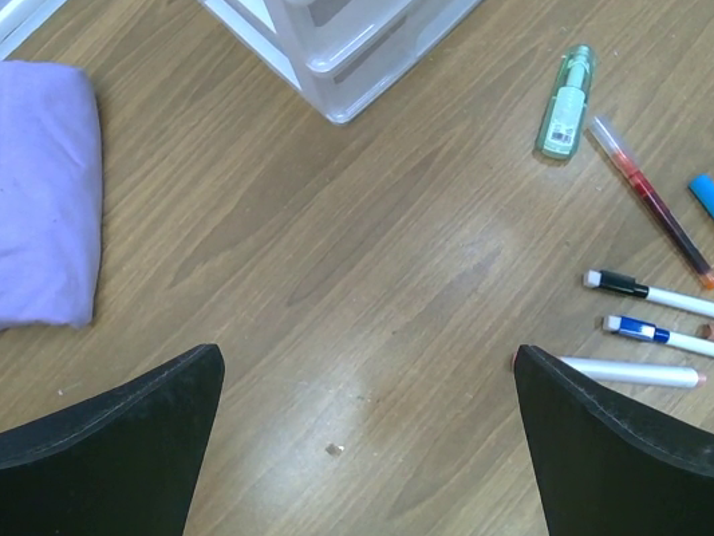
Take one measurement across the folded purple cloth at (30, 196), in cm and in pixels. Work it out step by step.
Real size ≈ 18.6 cm
Opposite edges: (30, 63), (30, 323)
Apparent size = 323 - 63 = 260 px
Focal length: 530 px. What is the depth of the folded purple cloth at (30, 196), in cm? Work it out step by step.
Depth = focal length · real size / apparent size = 530 · 18.6 / 260 = 37.9 cm
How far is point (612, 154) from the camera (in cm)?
36.3
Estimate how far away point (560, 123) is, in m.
0.361
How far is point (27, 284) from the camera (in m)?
0.343
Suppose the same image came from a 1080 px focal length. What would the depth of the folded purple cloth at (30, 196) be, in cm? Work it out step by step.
Depth = focal length · real size / apparent size = 1080 · 18.6 / 260 = 77.3 cm
